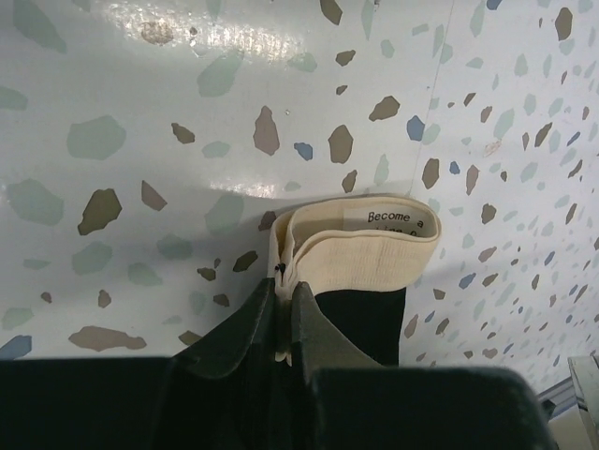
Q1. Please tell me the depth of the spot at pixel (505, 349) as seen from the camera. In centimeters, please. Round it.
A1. The camera is 38 cm from the spot at pixel (505, 349).

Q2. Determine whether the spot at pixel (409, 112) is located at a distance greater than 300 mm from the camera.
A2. No.

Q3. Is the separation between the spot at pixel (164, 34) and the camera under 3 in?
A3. No.

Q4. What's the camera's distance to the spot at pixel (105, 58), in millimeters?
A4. It's roughly 122 mm from the lens.

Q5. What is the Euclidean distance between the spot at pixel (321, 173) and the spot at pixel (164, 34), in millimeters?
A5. Best guess: 90 mm.

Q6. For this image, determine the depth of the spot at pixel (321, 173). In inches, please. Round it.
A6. Roughly 7 in.

